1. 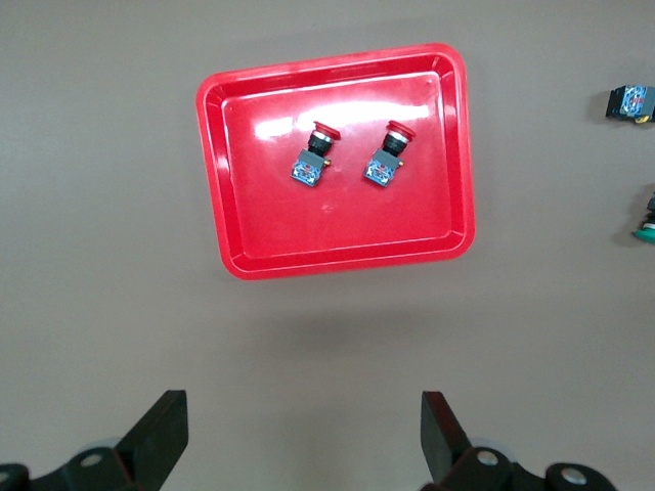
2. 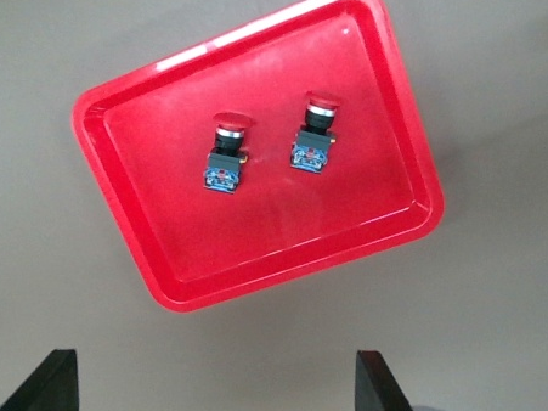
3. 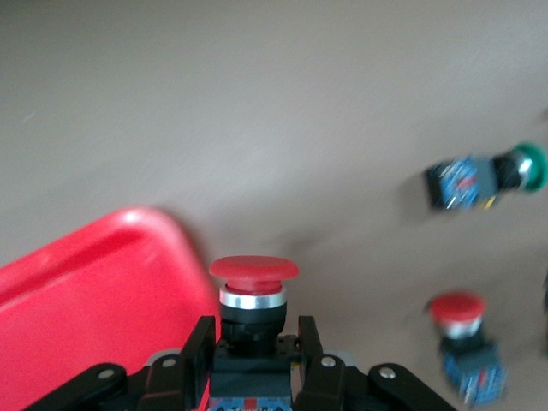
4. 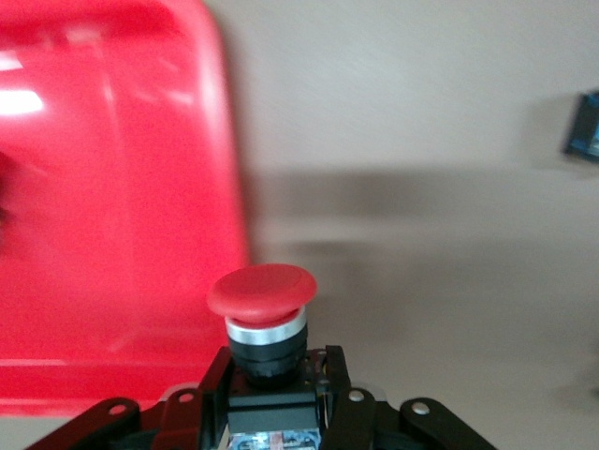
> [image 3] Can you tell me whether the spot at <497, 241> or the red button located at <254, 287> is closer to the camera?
red button located at <254, 287>
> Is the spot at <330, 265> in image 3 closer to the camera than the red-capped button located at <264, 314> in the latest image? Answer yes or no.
No.
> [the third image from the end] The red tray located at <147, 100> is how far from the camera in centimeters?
48.7
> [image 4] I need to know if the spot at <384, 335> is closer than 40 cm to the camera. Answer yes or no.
Yes.
